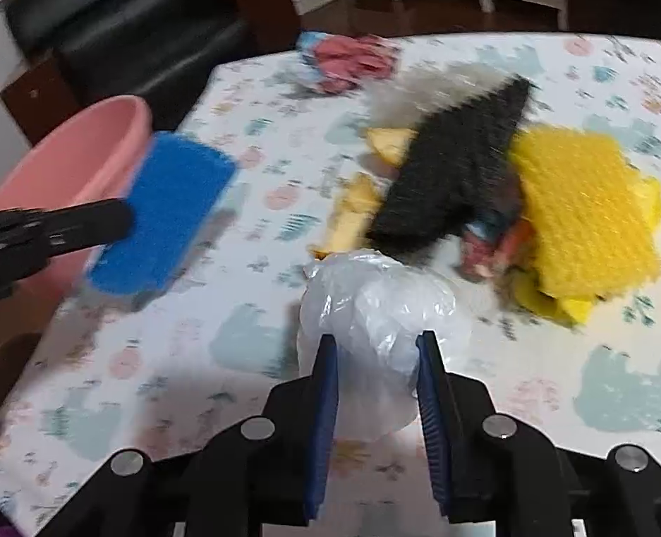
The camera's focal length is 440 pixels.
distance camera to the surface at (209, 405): 19.5 cm
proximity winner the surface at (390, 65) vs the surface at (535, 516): the surface at (535, 516)
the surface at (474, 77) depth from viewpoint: 22.9 cm
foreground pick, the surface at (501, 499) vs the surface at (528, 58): the surface at (501, 499)
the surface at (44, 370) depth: 24.2 cm
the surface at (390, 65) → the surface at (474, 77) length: 9.4 cm
